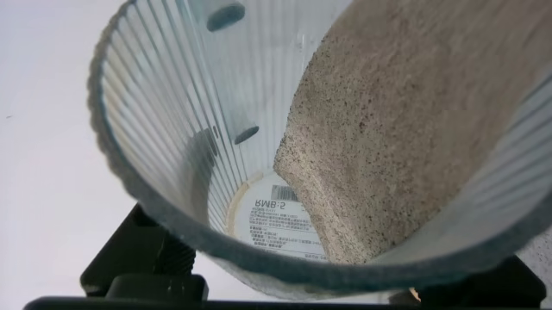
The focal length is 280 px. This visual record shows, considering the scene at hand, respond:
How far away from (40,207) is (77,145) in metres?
0.083

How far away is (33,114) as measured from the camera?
0.338 meters

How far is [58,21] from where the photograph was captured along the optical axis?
343 millimetres

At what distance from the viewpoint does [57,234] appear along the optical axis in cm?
32.1

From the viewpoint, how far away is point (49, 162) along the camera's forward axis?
1.087 feet

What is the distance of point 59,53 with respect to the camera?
0.341 meters

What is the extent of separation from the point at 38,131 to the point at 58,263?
6.31 inches

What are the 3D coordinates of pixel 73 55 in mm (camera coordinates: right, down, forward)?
(-242, -121, 339)

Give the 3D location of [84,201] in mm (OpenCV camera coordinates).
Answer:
(-218, 55, 324)

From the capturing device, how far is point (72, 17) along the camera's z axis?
341mm

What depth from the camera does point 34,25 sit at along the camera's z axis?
345 millimetres

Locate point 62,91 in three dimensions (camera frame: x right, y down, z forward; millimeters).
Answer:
(-255, -76, 338)

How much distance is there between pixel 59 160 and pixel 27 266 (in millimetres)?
127

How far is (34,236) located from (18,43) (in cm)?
23.9

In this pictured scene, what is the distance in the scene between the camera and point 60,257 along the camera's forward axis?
31.7 centimetres

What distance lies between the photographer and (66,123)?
33.5cm
